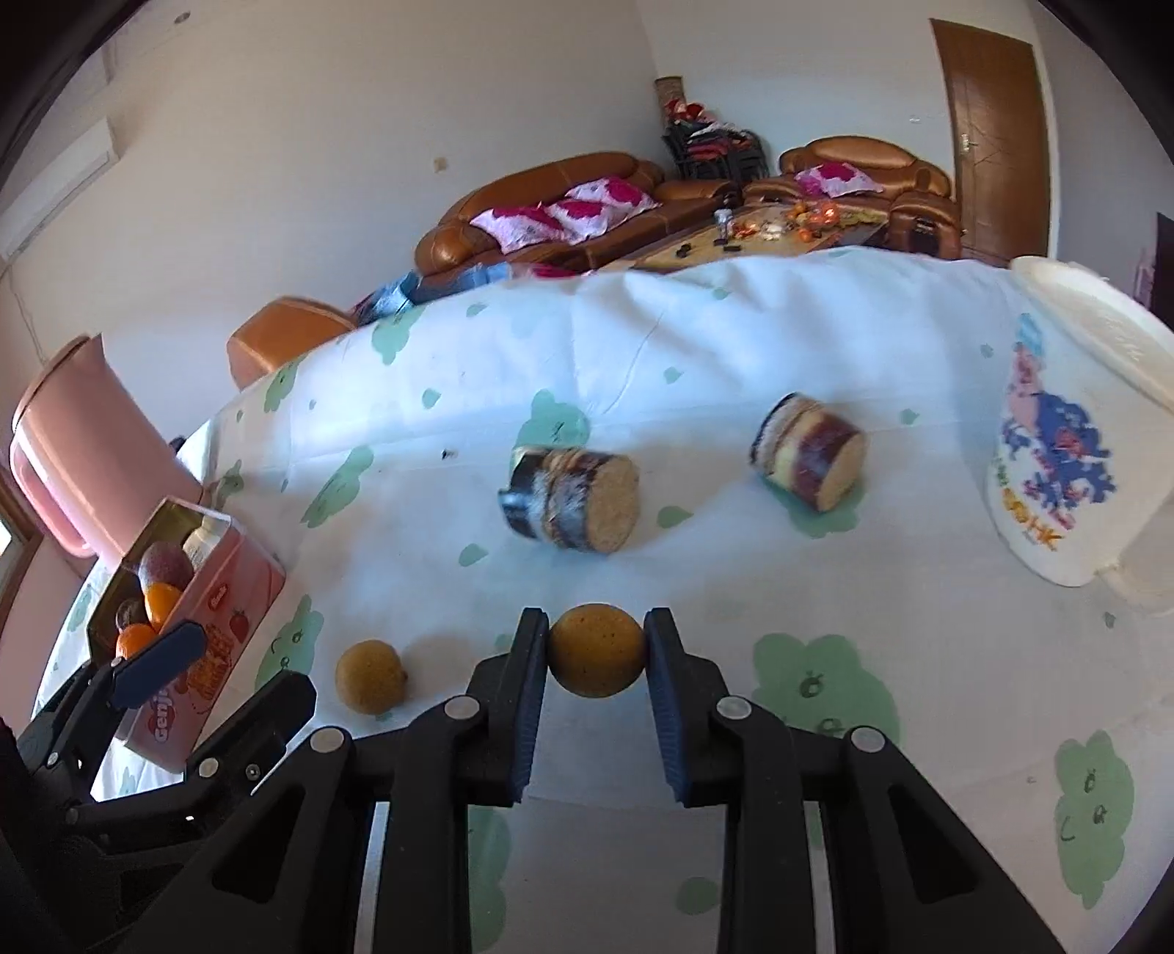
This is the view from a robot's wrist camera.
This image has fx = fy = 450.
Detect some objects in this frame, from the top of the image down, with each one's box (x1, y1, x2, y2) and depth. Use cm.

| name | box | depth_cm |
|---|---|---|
| brown leather sofa | [415, 152, 736, 282] | 203.4 |
| pink and white pillow | [795, 161, 884, 198] | 209.0 |
| pink and white pillow | [566, 176, 659, 217] | 232.6 |
| pink and white pillow | [543, 198, 630, 244] | 209.8 |
| wooden coffee table | [601, 203, 887, 273] | 141.0 |
| pink and white pillow | [470, 206, 571, 254] | 194.3 |

